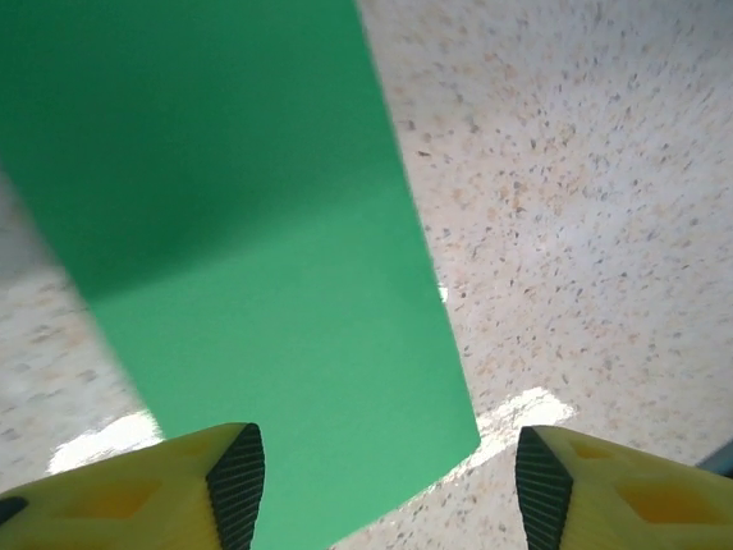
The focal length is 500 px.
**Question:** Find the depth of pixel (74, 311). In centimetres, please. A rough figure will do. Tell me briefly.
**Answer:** In camera coordinates, pixel (74, 311) has a depth of 13 centimetres.

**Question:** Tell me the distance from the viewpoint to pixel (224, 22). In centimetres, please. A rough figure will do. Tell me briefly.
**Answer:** In this image, the depth of pixel (224, 22) is roughly 13 centimetres.

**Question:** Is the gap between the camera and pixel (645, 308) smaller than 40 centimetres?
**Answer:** yep

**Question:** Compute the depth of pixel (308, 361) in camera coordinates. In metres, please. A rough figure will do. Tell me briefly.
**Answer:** The camera is separated from pixel (308, 361) by 0.17 metres.

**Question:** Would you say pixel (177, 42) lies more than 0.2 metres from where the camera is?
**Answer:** nope

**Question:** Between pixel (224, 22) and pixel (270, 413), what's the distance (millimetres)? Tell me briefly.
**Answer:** The real-world distance between pixel (224, 22) and pixel (270, 413) is approximately 118 millimetres.

